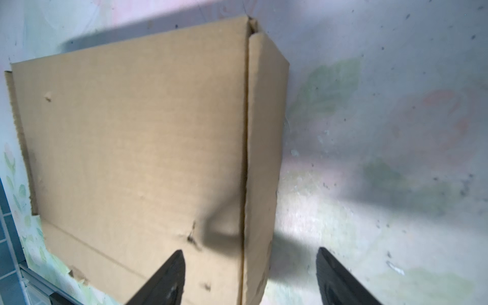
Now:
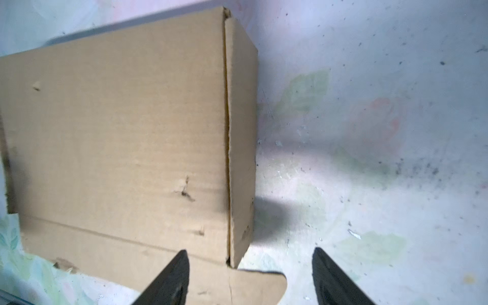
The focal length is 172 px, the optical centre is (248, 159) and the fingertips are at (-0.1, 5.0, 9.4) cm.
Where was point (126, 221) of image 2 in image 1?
[130, 251]
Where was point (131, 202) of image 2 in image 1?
[135, 235]
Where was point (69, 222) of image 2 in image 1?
[80, 237]
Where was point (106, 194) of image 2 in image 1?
[112, 220]
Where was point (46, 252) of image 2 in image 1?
[63, 257]
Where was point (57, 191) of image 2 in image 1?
[68, 204]
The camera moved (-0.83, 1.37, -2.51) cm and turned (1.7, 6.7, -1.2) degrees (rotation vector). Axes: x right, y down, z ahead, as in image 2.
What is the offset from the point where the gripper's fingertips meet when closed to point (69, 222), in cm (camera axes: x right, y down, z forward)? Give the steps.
In image 1: (80, 237)
Lens distortion: small
Without the rotation = (80, 237) rotated by (-1.7, -6.7, 1.2) degrees = (30, 250)
Shift in x = 30 - 69 = -39 px
Pixels from centre = 30 - 248 = -218 px
Depth = (focal length × move right - pixels from centre × move ahead) / shift = (172 × (-0.83) - (-218) × (-2.51)) / (-39) = (-142.76 - 547.18) / (-39) = -689.94 / (-39) = 17.7 cm
Right of the camera ≈ -18.5 cm
Down from the camera ≈ 6.0 cm
Offset = (right, down, depth) - fingertips = (-18.5, 6.0, 17.7) - (-0.1, 5.0, 9.4) = (-18.4, 1.0, 8.3) cm
Would the fingertips close on that exact spot? no
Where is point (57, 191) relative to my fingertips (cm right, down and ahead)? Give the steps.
In image 1: (68, 204)
Lens distortion: small
Without the rotation = (68, 204) rotated by (-1.7, -6.7, 1.2) degrees = (17, 212)
Shift in x = 17 - 57 = -40 px
Pixels from centre = 17 - 248 = -231 px
Depth = (focal length × move right - pixels from centre × move ahead) / shift = (172 × (-0.83) - (-231) × (-2.51)) / (-40) = (-142.76 - 579.81) / (-40) = -722.57 / (-40) = 18.1 cm
Right of the camera ≈ -20.2 cm
Down from the camera ≈ 3.0 cm
Offset = (right, down, depth) - fingertips = (-20.2, 3.0, 18.1) - (-0.1, 5.0, 9.4) = (-20.1, -2.0, 8.7) cm
Would the fingertips close on that exact spot? no
